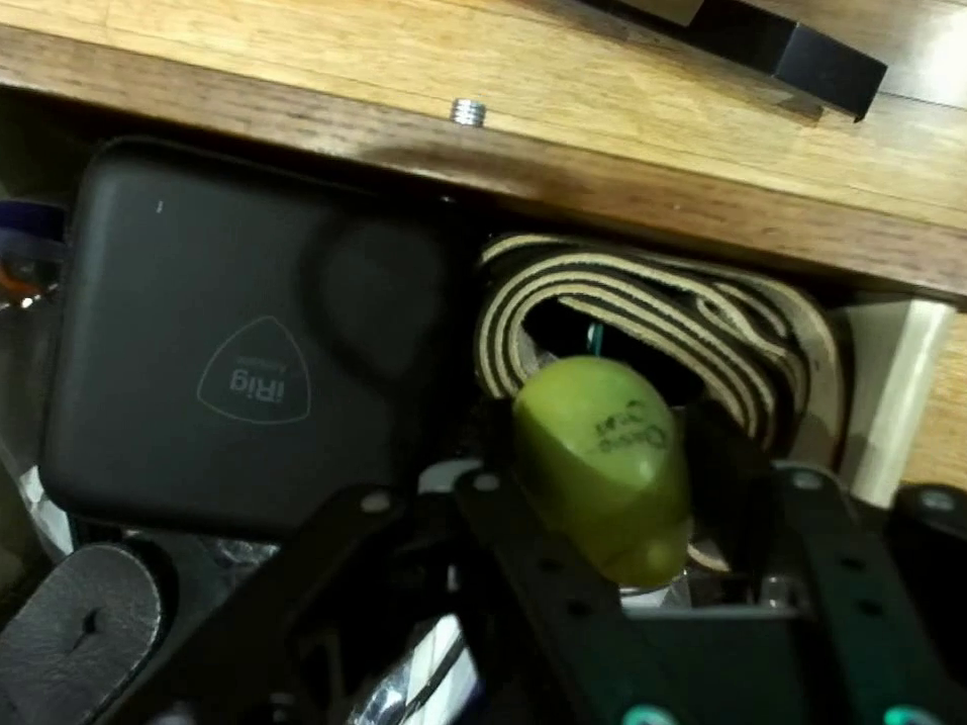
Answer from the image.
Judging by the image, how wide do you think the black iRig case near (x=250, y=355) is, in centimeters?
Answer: 12.4
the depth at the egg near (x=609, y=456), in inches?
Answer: 6.0
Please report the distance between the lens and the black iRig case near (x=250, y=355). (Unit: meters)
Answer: 0.221
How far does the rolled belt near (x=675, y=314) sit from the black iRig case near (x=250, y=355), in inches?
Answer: 5.2
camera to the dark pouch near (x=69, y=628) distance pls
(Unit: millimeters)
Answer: 257
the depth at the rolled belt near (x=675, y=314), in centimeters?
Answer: 23.8
